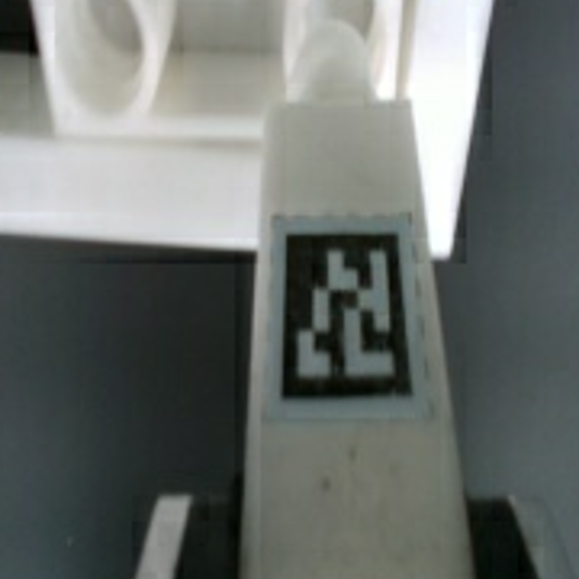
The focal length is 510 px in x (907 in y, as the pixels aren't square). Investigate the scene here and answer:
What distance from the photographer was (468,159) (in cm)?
18.9

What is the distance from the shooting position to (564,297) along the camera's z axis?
0.212 meters

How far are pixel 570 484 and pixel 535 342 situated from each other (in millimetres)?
64

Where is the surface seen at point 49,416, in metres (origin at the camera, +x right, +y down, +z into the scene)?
(-0.110, 0.033, 0.243)

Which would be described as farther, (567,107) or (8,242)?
(8,242)

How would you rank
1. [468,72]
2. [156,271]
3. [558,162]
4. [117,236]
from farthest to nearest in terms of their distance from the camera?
[156,271], [558,162], [117,236], [468,72]

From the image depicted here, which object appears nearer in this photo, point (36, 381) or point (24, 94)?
point (24, 94)

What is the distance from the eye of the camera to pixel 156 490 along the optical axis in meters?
0.261

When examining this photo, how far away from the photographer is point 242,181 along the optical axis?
16.2cm

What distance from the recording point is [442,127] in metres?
0.154

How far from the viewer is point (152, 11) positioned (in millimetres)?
148

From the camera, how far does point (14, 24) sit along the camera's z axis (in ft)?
0.573

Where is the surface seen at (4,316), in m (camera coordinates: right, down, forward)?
(-0.119, 0.006, 0.222)

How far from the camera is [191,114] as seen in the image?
15.9 cm

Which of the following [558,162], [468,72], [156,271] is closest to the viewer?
[468,72]

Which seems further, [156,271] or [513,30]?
[156,271]

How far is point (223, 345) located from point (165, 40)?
0.089m

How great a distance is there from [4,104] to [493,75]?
16.4 cm

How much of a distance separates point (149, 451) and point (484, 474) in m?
0.165

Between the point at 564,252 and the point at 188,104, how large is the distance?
0.152 metres

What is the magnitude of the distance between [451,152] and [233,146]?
6.9cm

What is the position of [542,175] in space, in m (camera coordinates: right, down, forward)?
(0.097, -0.025, 0.190)

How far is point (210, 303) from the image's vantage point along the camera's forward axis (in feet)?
0.711
